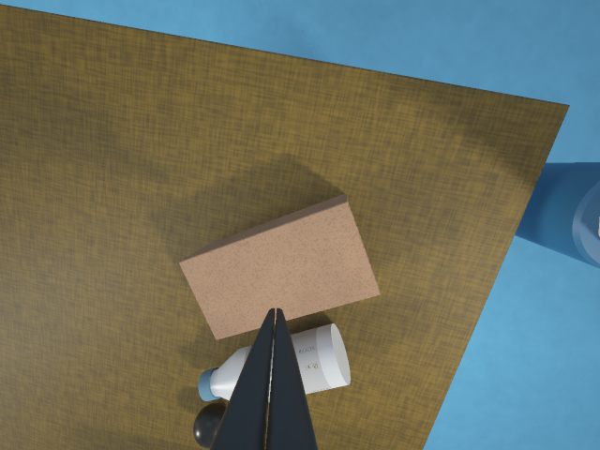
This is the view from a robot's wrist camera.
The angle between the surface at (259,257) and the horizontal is 0°.
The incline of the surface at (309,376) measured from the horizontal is 9°.
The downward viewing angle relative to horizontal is 75°.
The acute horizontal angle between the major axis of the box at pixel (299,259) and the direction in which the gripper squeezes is 22°.
